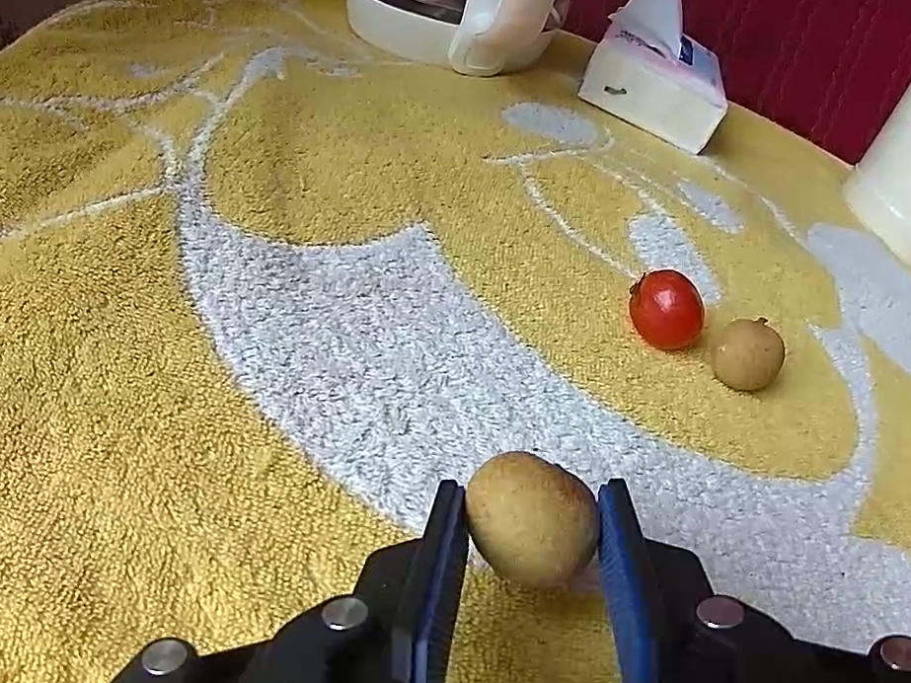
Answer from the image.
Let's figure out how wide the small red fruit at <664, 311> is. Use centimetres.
2.8cm
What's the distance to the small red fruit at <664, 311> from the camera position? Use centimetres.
21.1cm
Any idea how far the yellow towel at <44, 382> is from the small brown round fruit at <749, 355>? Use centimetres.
22.4cm
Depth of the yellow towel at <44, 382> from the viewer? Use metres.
0.120m
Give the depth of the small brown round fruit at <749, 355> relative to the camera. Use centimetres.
21.0cm
